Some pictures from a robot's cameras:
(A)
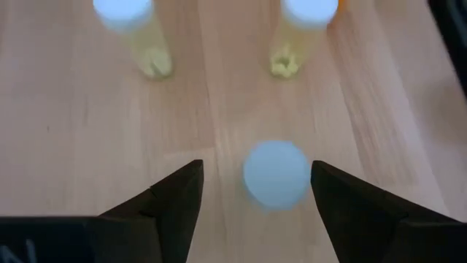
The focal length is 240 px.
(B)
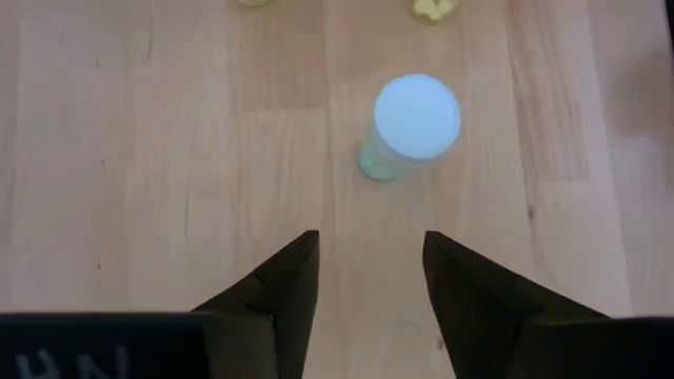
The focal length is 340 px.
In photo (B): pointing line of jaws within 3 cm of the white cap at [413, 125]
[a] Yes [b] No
[b] No
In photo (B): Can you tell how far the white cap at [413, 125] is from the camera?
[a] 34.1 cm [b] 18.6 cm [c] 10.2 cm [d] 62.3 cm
[c] 10.2 cm
